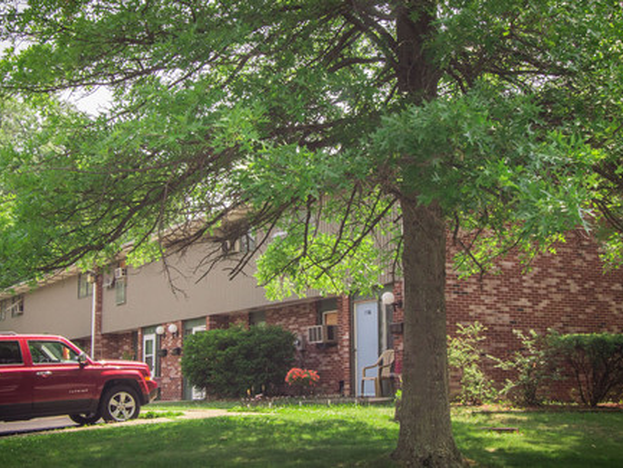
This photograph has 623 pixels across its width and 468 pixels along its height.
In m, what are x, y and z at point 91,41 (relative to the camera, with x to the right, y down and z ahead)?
(-2.33, -2.04, 8.34)

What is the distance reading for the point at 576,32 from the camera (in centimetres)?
780

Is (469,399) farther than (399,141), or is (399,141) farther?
(469,399)

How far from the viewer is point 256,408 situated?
51.9 ft

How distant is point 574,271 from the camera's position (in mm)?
16493

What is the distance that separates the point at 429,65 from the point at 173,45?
2.86m

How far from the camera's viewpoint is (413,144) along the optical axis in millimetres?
6755

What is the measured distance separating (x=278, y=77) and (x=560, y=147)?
3.24 meters

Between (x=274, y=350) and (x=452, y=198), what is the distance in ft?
46.7

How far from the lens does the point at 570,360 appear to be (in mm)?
14595

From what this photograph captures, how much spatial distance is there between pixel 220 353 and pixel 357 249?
9412 millimetres

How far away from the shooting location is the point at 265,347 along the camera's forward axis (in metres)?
20.2

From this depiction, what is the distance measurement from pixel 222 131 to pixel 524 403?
372 inches

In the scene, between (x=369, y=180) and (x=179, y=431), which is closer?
(x=369, y=180)

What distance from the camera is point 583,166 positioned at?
630 cm

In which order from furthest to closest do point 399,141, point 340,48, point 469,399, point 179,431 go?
point 469,399, point 179,431, point 340,48, point 399,141

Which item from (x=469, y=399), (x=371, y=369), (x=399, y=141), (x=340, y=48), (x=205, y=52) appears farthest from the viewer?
(x=371, y=369)

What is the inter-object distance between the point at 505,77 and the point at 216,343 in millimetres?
13314

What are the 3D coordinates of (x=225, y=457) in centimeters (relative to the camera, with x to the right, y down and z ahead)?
(-103, 267, 947)

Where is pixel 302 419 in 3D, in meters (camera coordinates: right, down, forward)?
(-0.14, 2.98, 12.69)

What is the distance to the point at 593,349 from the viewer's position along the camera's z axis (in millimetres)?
14333

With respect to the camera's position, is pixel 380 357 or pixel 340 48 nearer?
pixel 340 48

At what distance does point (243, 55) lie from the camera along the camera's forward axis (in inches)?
343
